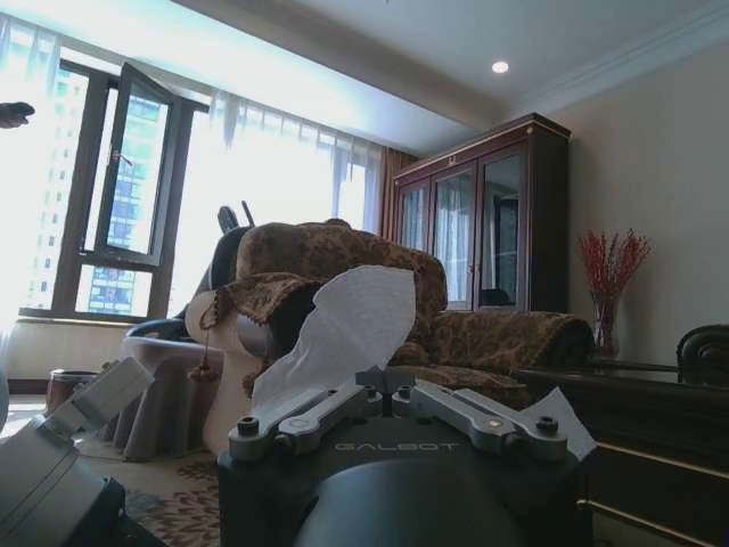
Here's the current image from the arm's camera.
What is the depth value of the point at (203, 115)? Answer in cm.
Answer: 362.9 centimetres.
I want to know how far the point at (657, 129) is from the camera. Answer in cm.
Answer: 266.3 centimetres.
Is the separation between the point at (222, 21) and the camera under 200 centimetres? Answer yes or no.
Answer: No.
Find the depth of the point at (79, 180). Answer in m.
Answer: 3.128 metres.
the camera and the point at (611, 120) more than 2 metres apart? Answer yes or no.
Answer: Yes.
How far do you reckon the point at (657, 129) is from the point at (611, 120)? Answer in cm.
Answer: 32.7 centimetres.
